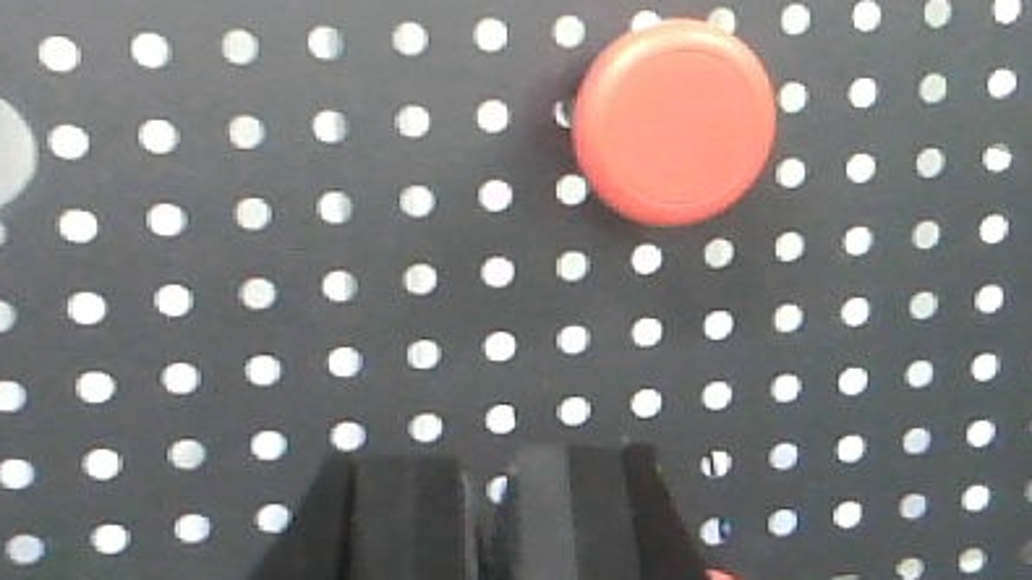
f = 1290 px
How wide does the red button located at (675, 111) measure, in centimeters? 3.9cm
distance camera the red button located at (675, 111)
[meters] 0.242m
